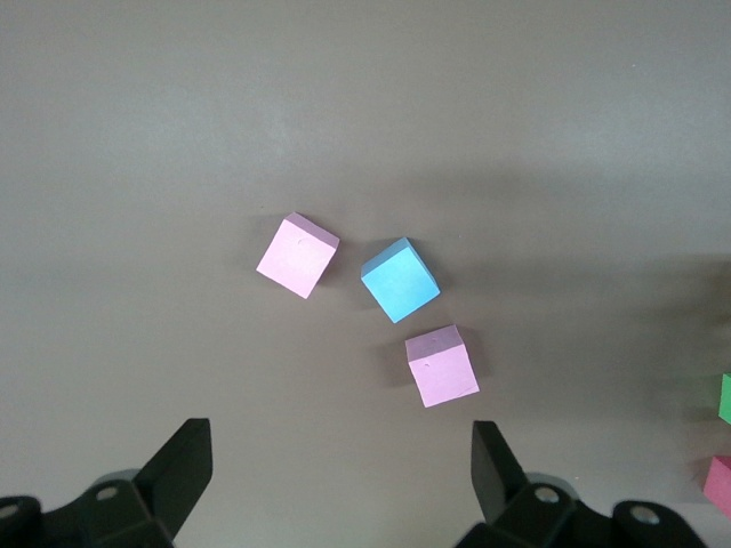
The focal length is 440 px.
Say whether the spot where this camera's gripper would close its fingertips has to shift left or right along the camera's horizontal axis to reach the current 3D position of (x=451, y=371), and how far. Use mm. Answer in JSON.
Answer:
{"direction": "right", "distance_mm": 100}

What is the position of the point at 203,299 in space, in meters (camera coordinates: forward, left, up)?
(0.525, 0.196, -0.025)

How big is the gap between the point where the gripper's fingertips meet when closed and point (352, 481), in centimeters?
47.5

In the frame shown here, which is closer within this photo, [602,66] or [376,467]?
[602,66]

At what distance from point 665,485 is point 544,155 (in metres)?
0.47

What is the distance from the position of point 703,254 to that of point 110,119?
2.226ft

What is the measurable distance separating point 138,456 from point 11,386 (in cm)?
18.0

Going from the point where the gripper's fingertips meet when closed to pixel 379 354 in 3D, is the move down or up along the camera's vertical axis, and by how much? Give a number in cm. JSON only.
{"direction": "down", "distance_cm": 3.0}

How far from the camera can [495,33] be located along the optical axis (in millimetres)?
447

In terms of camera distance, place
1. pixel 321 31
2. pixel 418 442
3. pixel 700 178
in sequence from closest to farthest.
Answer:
pixel 321 31 → pixel 700 178 → pixel 418 442

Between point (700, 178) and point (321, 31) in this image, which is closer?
point (321, 31)

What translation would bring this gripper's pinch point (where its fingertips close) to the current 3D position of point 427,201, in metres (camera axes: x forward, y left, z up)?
(0.328, -0.075, 0.148)

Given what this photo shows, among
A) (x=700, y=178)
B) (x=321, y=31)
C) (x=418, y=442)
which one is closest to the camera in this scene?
(x=321, y=31)

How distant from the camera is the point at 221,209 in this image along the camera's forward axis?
1.629 ft

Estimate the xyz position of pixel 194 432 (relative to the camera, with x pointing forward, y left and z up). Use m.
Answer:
(0.137, 0.054, -0.048)

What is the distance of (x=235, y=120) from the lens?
472mm

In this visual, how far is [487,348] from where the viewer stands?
1.764 feet

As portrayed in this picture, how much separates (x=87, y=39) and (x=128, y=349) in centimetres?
34.7

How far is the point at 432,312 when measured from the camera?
52.7cm

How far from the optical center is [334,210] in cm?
49.6

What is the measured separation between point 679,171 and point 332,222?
0.38m

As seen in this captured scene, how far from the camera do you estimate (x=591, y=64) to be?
453mm

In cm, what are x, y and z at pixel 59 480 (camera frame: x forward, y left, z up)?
(59.4, 41.9, -27.3)

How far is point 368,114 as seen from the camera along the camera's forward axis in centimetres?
46.9

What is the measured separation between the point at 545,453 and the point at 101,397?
579 mm

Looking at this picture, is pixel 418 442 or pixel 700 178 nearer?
pixel 700 178

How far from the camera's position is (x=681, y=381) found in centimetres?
54.7
